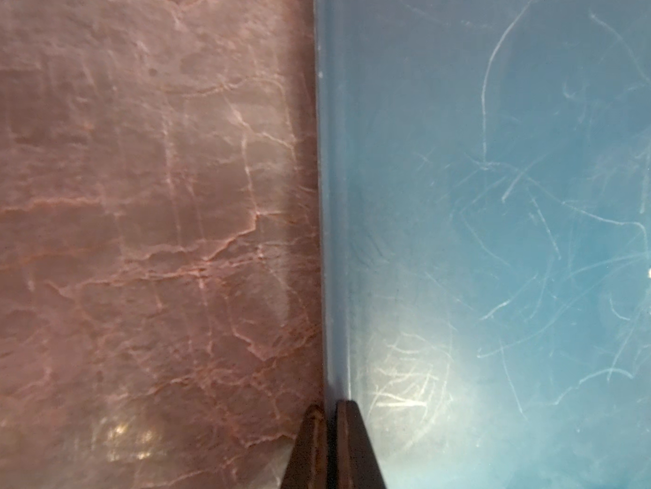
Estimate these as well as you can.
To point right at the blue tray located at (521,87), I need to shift 6.1 cm to the right and 8.3 cm up.
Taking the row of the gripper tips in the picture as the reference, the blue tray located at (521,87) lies above it.
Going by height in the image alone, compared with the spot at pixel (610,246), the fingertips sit lower.
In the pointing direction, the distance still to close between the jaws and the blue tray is 4.9 cm.
